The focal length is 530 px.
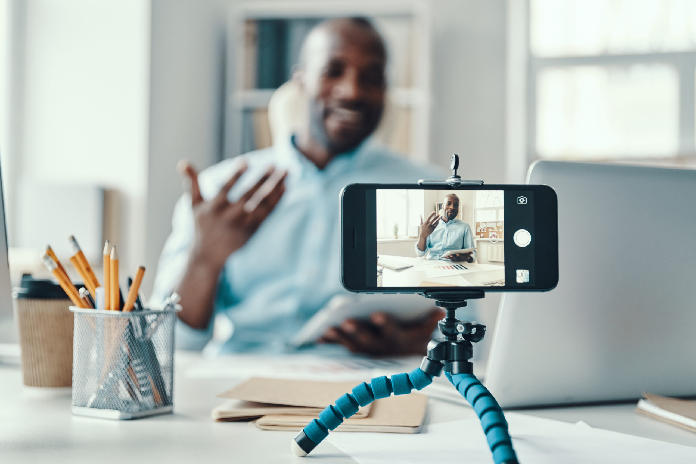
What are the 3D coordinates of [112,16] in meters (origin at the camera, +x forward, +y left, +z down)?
(1.63, 0.73, -0.67)

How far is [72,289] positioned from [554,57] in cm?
167

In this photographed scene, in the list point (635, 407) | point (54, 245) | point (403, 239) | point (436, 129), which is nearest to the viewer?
point (403, 239)

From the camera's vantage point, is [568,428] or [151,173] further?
[151,173]

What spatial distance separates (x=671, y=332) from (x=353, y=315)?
731 millimetres

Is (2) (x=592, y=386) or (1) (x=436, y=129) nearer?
(2) (x=592, y=386)

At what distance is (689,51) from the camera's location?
1.70 metres

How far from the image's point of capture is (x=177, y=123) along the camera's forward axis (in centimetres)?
181

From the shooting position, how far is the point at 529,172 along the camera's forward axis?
538 millimetres

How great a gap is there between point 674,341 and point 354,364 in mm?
444

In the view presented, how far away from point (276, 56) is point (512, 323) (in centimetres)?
164

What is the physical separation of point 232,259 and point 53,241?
535 millimetres

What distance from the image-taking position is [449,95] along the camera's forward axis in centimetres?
201

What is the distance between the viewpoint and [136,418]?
530 millimetres

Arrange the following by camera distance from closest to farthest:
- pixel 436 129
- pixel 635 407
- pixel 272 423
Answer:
pixel 272 423, pixel 635 407, pixel 436 129

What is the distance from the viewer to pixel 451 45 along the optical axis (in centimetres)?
201

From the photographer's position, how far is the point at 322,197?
6.22ft

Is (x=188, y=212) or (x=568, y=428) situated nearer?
(x=568, y=428)

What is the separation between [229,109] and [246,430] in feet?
5.41

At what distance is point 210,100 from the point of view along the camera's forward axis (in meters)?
1.96

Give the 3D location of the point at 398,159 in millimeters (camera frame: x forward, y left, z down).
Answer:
(1937, -185, -266)

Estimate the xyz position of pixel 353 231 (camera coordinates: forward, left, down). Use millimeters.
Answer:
(417, -4, 0)

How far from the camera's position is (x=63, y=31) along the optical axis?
5.46 ft
